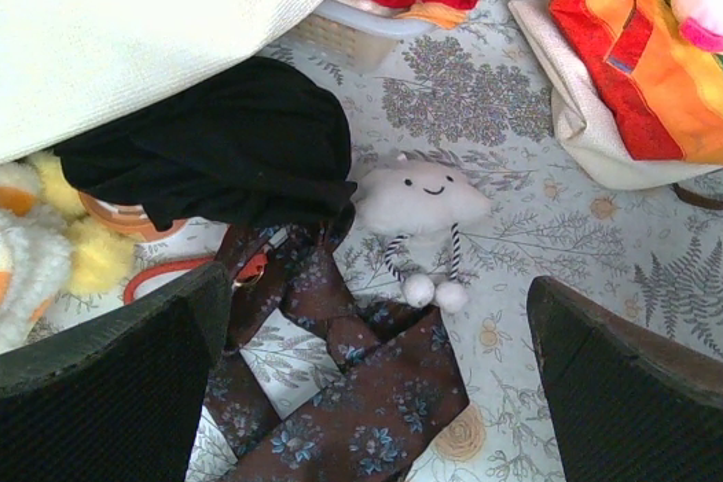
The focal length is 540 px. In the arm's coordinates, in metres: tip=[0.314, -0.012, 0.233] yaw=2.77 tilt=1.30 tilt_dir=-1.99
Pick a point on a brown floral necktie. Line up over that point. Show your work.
Brown floral necktie: at (355, 416)
Where the gripper would land: (316, 371)
Offset right in the picture ≈ 0.022 m
Offset up in the picture ≈ -0.028 m
Picture right, in the arm's axes = (cos(yaw), sin(yaw)) = (cos(2.77), sin(2.77)) = (-0.932, 0.363)
Picture up, in the arm's axes = (-sin(yaw), cos(yaw)) = (-0.363, -0.932)
Move = offset right * picture right + offset up * picture up = 0.022 * (-0.932, 0.363) + (-0.028) * (-0.363, -0.932) = (-0.010, 0.034) m
Target = tip + move = (0.314, -0.012) + (-0.010, 0.034) = (0.304, 0.022) m
Distance to move = sqrt((-0.010)^2 + 0.034^2) = 0.035 m
Lined up before the move (within 0.02 m)? 0.035 >= 0.02, so no
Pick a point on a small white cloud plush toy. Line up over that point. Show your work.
Small white cloud plush toy: at (418, 194)
Where the gripper would land: (316, 371)
Offset right in the picture ≈ 0.056 m
Offset up in the picture ≈ 0.111 m
Picture right, in the arm's axes = (cos(yaw), sin(yaw)) = (cos(2.77), sin(2.77)) = (-0.932, 0.363)
Picture up, in the arm's axes = (-sin(yaw), cos(yaw)) = (-0.363, -0.932)
Move = offset right * picture right + offset up * picture up = 0.056 * (-0.932, 0.363) + 0.111 * (-0.363, -0.932) = (-0.092, -0.083) m
Target = tip + move = (0.314, -0.012) + (-0.092, -0.083) = (0.222, -0.095) m
Distance to move = sqrt((-0.092)^2 + (-0.083)^2) = 0.124 m
Lined up before the move (within 0.02 m)? 0.124 >= 0.02, so no
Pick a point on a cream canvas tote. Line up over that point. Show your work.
Cream canvas tote: at (109, 13)
Where the gripper would land: (316, 371)
Offset right in the picture ≈ -0.129 m
Offset up in the picture ≈ 0.161 m
Picture right, in the arm's axes = (cos(yaw), sin(yaw)) = (cos(2.77), sin(2.77)) = (-0.932, 0.363)
Picture up, in the arm's axes = (-sin(yaw), cos(yaw)) = (-0.363, -0.932)
Move = offset right * picture right + offset up * picture up = -0.129 * (-0.932, 0.363) + 0.161 * (-0.363, -0.932) = (0.062, -0.197) m
Target = tip + move = (0.314, -0.012) + (0.062, -0.197) = (0.376, -0.209) m
Distance to move = sqrt(0.062^2 + (-0.197)^2) = 0.207 m
Lined up before the move (within 0.02 m)? 0.207 >= 0.02, so no
